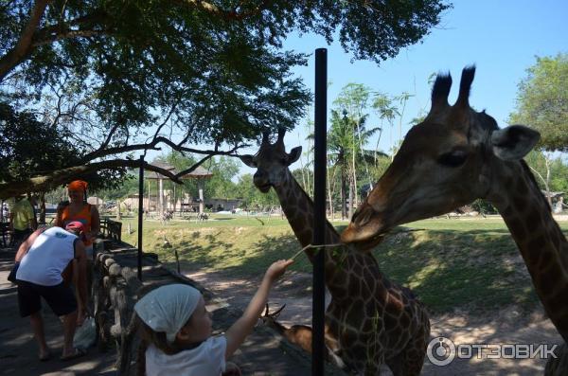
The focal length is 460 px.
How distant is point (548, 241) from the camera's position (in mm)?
2287

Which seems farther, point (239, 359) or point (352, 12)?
point (352, 12)

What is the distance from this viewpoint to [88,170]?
941 cm

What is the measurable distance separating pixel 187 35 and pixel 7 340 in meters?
6.19

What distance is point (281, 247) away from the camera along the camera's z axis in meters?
18.3

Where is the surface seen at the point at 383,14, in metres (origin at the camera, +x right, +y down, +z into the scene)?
(2.00, -3.46, 9.15)

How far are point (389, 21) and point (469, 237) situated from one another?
248 inches

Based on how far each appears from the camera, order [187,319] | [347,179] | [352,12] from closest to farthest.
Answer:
[187,319] → [352,12] → [347,179]

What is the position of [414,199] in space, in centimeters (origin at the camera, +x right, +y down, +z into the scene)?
(58, 5, 205)

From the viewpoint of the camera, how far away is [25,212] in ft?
45.2

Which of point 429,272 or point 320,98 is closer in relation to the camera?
point 320,98

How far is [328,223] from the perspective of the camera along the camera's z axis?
418cm

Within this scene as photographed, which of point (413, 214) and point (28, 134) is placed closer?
point (413, 214)

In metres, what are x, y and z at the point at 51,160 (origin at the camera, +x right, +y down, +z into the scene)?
(-5.28, -0.62, 10.41)

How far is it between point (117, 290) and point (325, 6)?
7083 millimetres

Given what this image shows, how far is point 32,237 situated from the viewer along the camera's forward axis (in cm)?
522

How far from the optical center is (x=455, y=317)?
8.95 metres

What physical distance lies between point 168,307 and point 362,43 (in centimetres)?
886

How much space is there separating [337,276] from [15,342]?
485cm

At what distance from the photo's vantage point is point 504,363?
6.81m

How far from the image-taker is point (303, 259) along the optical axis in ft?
51.1

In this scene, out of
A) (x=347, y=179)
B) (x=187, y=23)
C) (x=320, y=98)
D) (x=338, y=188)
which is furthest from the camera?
(x=338, y=188)

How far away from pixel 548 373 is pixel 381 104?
1429 inches
